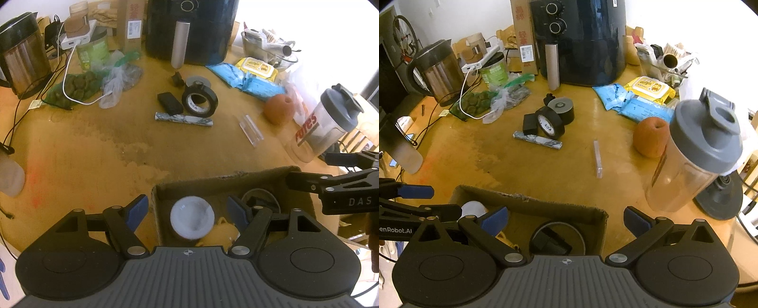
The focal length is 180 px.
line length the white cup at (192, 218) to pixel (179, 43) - 37.5 cm
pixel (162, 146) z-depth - 32.1 cm
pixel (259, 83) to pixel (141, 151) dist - 34.4 cm
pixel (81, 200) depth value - 24.9 cm
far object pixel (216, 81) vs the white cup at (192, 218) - pixel (216, 81)
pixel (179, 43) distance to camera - 35.3 cm
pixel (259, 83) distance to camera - 41.1 cm
